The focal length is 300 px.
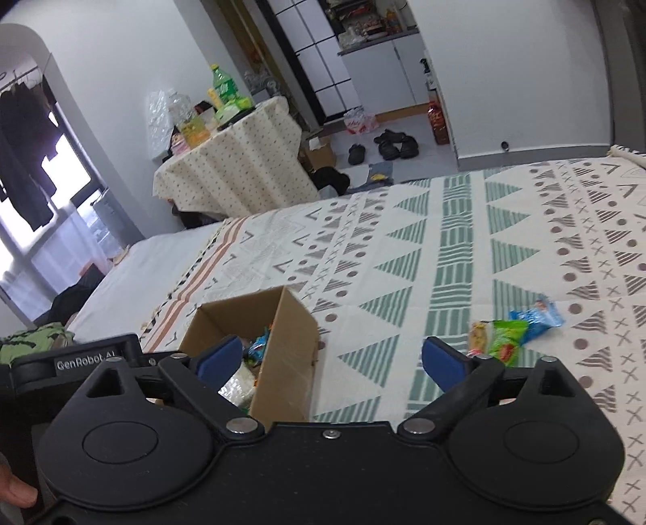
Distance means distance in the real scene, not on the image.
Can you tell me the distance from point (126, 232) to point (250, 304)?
2.254 metres

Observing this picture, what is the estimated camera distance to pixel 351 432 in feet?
0.184

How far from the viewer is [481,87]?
110.7cm

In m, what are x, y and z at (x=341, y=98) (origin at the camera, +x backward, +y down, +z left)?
(-2.934, -1.826, -0.110)

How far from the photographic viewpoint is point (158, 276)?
2.697ft

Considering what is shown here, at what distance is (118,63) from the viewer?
1.154 meters

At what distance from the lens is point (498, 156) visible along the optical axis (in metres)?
1.281

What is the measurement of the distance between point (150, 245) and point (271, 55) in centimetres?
273.5

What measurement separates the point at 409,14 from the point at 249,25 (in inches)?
66.45

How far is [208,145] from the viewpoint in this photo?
83.0 cm

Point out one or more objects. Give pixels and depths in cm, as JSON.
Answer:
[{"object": "blue packet", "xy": [537, 317], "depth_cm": 25.5}, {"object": "green packet", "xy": [504, 337], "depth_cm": 26.3}, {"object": "patterned bedspread", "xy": [464, 250], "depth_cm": 40.9}]

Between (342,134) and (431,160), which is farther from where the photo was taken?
(342,134)

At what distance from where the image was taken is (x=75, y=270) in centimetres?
202.3

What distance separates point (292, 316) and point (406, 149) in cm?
167.0

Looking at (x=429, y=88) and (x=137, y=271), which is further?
(x=429, y=88)

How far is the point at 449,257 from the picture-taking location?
0.412 metres

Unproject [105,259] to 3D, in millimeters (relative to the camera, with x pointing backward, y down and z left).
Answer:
(-2233, -59, 2106)

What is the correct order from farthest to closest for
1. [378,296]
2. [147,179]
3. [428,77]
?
[147,179] > [428,77] > [378,296]
